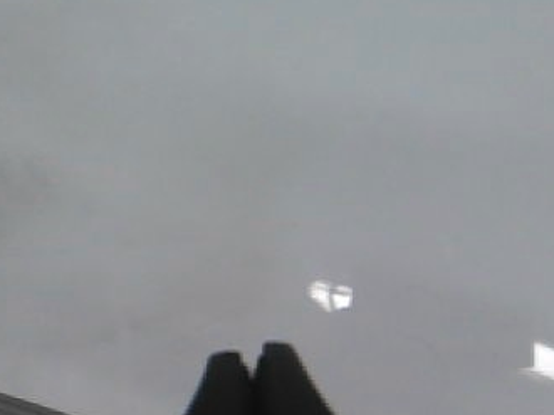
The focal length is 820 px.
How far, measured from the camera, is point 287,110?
290mm

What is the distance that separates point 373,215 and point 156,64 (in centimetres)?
9.6

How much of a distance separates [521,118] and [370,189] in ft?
0.181

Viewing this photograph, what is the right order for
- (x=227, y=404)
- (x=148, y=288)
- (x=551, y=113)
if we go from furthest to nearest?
(x=148, y=288) > (x=551, y=113) > (x=227, y=404)

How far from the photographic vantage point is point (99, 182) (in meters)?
0.301

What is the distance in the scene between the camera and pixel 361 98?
0.286m

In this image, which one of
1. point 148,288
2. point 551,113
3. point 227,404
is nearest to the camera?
point 227,404

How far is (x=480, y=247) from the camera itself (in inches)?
10.97

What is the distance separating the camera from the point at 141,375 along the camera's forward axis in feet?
0.968

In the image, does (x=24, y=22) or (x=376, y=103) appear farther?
(x=24, y=22)

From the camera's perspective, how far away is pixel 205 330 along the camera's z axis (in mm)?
292

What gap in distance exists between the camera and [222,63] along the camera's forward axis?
29.4 cm

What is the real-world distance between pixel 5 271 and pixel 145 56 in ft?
0.313

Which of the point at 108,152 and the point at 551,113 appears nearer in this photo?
the point at 551,113

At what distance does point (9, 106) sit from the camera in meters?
0.307

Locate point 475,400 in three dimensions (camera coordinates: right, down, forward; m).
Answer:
(0.066, 0.064, 0.278)

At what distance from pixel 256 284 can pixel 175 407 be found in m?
0.052

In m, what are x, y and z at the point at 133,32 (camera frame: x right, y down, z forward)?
(-0.053, -0.064, 0.300)

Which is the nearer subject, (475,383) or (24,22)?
(475,383)

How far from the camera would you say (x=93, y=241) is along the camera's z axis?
0.300m

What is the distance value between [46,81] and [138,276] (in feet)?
0.266

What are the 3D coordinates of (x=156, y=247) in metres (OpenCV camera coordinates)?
(-0.043, 0.015, 0.296)

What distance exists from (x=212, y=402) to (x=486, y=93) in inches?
8.16
